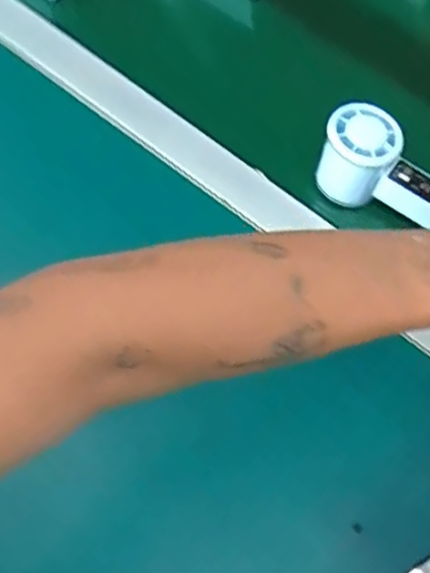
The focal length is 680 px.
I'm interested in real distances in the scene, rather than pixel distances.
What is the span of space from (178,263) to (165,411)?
0.659 ft

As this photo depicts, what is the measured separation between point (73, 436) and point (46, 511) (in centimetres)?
5.2

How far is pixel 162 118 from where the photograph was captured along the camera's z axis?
632 millimetres

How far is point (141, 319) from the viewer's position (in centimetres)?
29.2

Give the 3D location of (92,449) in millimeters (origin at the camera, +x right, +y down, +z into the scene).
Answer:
(-81, 111, 462)

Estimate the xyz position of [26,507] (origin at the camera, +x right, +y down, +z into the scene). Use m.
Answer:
(-0.120, 0.145, 0.444)

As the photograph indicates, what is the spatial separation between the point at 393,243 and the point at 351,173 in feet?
0.674

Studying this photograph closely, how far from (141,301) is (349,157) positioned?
0.272 meters

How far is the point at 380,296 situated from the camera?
330 mm

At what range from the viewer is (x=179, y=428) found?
48.5 cm

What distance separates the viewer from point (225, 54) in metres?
0.927

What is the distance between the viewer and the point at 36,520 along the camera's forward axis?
1.467 feet

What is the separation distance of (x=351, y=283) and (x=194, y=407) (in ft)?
0.669

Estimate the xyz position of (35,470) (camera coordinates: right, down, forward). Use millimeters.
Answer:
(-114, 120, 445)

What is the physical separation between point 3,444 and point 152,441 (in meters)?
0.221

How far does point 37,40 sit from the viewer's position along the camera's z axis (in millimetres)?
669

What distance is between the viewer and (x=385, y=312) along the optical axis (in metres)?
0.336

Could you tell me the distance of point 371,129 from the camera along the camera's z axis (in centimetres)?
51.7
